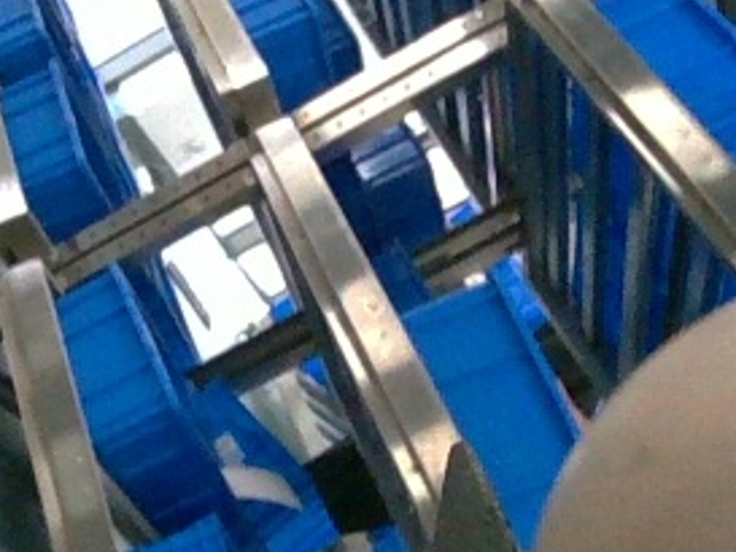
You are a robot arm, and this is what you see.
What's the distance from my viewpoint to the spot at pixel [605, 39]?
[A] 4.1 ft
[B] 6.0 ft
[C] 1.9 ft
[D] 2.8 ft
B
between the spot at pixel [626, 432] and the spot at pixel [268, 141] which is further from camera
[A] the spot at pixel [626, 432]
[B] the spot at pixel [268, 141]
B
How far back from the lens is the spot at pixel [125, 227]?
[A] 6.9 ft
[B] 3.6 ft
[C] 1.9 ft
A
Distance of the spot at pixel [688, 364] relative to the spot at pixel [524, 9]?
[A] 6.5 ft
[B] 10.3 ft
A
Find the distance between the spot at pixel [524, 9] and the camera.
[A] 6.5 ft
[B] 9.2 ft
A
Is the spot at pixel [688, 364] more distant from the camera than 0.6 ft?
[A] Yes
[B] No
B
